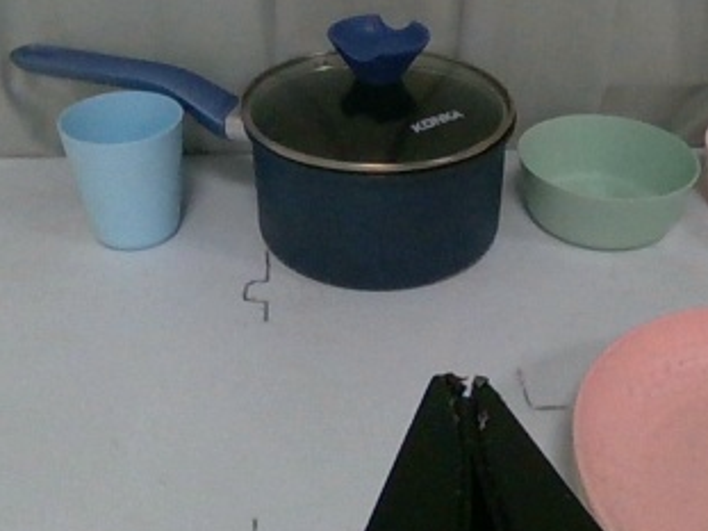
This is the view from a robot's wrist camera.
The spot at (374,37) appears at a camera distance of 538 mm.
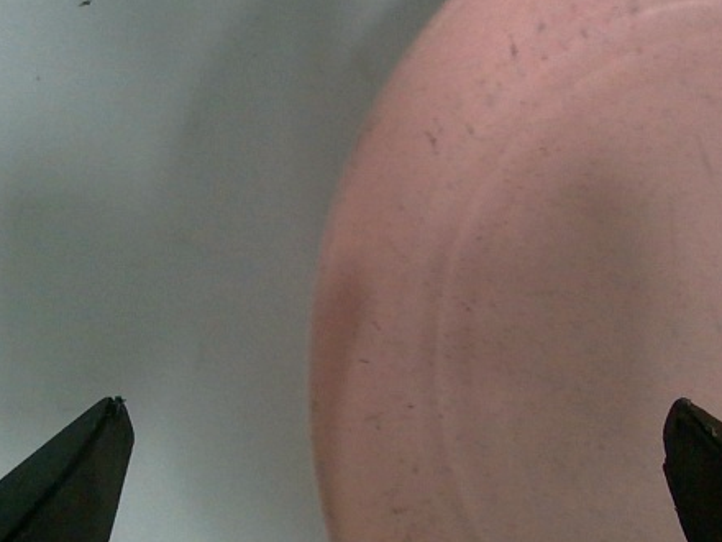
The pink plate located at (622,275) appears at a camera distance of 159 mm.
